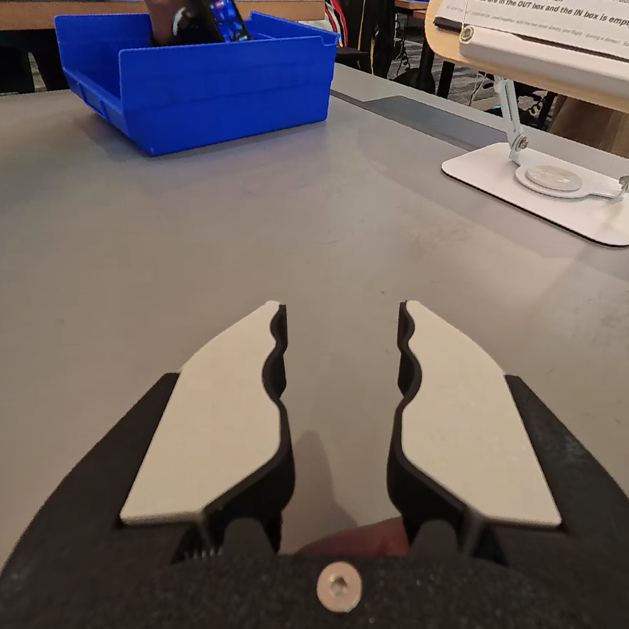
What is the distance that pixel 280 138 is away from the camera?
511mm

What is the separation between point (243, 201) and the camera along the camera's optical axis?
0.383 metres

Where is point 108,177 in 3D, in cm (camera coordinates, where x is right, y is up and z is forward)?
(-21.2, 14.1, 41.2)

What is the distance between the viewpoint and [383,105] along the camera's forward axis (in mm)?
634

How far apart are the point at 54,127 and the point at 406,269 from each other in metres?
0.496

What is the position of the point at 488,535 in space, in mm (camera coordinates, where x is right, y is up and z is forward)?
(29, -37, 57)

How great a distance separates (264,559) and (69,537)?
0.033 metres

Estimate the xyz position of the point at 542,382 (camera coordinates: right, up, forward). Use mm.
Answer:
(144, -44, 218)

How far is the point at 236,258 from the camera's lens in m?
0.311

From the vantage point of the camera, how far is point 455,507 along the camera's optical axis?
0.060 m

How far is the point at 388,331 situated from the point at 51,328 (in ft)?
0.721

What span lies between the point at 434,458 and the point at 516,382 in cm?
3.4

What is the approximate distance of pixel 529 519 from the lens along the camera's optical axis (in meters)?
0.057

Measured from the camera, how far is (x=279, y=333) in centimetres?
12.2

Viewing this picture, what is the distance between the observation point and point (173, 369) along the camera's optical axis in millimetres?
228

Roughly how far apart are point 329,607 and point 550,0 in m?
0.439

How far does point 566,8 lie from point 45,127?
583 millimetres

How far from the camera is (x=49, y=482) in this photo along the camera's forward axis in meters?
0.179
